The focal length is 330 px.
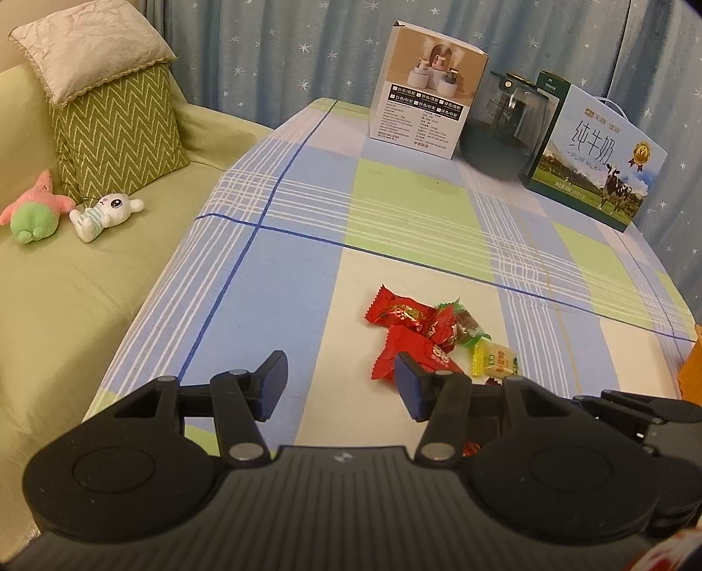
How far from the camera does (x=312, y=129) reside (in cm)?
45.2

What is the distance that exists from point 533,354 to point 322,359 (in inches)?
7.00

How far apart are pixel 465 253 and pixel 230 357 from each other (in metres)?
0.24

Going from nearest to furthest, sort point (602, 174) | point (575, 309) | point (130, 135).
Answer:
1. point (575, 309)
2. point (602, 174)
3. point (130, 135)

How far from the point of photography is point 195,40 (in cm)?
84.7

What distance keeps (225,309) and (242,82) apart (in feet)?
3.27

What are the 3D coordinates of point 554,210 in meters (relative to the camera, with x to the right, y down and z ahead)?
(0.346, -0.111, 0.449)

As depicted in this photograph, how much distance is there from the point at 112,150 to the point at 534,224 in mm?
985

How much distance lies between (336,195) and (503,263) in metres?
0.19

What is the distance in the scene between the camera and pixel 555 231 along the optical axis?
0.40 m

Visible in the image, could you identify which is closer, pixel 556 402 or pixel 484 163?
pixel 556 402

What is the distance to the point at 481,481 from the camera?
0.05 m

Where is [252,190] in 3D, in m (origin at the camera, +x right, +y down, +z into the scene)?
(-0.091, -0.087, 0.313)

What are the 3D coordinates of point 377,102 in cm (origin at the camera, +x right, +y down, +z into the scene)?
(5.1, -26.0, 43.8)

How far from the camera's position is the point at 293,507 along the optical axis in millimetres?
46

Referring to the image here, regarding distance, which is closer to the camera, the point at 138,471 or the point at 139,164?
the point at 138,471

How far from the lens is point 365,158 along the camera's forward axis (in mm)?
411

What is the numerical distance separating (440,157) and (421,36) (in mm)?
193

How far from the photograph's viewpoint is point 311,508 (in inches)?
1.79

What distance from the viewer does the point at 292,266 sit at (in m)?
0.26

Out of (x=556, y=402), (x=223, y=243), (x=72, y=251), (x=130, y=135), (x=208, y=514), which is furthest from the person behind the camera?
(x=130, y=135)

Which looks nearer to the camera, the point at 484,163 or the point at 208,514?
the point at 208,514

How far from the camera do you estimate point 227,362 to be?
0.627 ft
